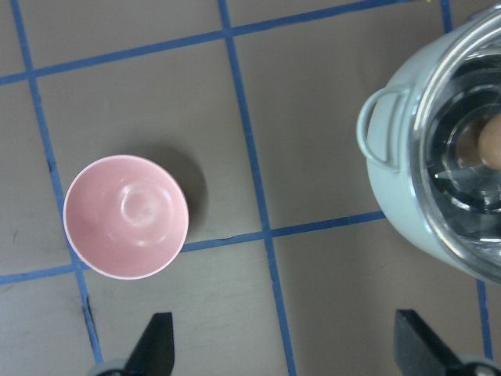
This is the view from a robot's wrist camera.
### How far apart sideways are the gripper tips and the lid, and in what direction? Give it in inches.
7.8 in right.

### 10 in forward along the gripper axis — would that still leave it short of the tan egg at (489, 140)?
No.

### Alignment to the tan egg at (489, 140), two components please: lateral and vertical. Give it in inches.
8.3 in right, then 3.3 in up.

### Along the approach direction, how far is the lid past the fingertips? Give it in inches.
8.8 in.

